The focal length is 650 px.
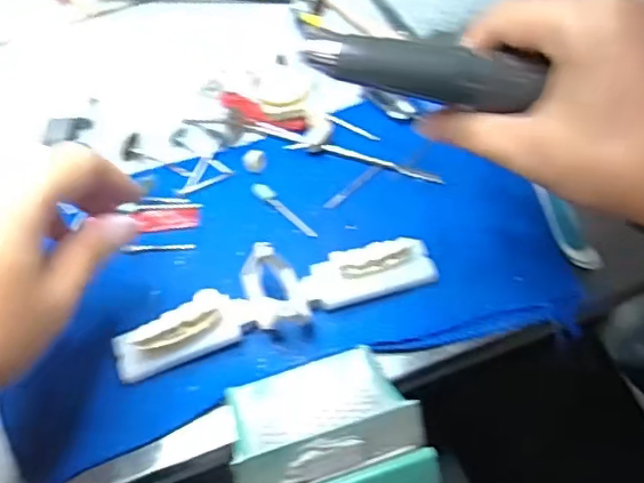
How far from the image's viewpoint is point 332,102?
43.1 cm

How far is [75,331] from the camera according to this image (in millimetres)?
344

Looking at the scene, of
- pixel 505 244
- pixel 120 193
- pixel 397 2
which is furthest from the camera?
pixel 397 2

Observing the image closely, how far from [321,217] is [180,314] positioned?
0.356 feet

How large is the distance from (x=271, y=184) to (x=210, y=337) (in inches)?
4.32

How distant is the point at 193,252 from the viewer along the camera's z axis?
14.96 inches

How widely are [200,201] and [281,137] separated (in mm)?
67

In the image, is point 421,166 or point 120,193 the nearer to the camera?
point 120,193

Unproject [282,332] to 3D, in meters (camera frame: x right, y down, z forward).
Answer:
(-0.021, 0.050, 0.343)

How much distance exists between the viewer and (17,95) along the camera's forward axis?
1.486 feet

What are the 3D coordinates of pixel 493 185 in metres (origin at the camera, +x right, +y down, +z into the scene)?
(0.101, -0.032, 0.387)

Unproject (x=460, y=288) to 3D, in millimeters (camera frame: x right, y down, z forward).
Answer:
(76, 27, 355)

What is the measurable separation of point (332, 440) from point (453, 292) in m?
0.14

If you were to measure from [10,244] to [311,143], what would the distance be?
0.698ft

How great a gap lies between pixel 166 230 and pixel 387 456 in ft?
0.67

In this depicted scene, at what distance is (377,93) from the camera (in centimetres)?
43.5

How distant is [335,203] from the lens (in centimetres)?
39.0

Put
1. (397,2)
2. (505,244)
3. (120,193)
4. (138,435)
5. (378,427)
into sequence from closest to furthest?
(378,427) < (120,193) < (138,435) < (505,244) < (397,2)

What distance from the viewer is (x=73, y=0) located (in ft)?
1.69

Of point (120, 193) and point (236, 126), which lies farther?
point (236, 126)

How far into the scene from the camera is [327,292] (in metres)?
0.35

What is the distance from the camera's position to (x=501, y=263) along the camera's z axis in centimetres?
36.3

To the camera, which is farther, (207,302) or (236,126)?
(236,126)
